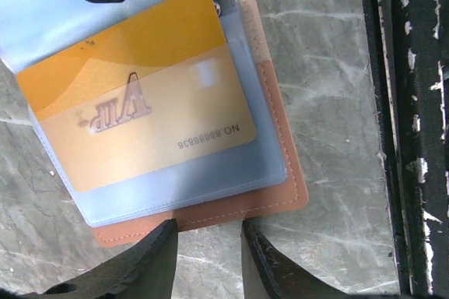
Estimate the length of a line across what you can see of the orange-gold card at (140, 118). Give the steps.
True size: about 5.4 cm
Endpoints: (110, 27), (158, 169)
Size in pixels = sqrt((158 - 110)^2 + (169 - 27)^2) = 150 px
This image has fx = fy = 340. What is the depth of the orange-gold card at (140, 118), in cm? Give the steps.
Depth = focal length * true size / size in pixels = 340 * 5.4 / 150 = 12.2 cm
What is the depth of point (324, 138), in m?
0.130
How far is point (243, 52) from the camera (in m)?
0.114
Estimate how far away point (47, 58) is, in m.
0.126
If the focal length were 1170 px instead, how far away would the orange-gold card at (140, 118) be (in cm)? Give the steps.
Depth = focal length * true size / size in pixels = 1170 * 5.4 / 150 = 42.1 cm
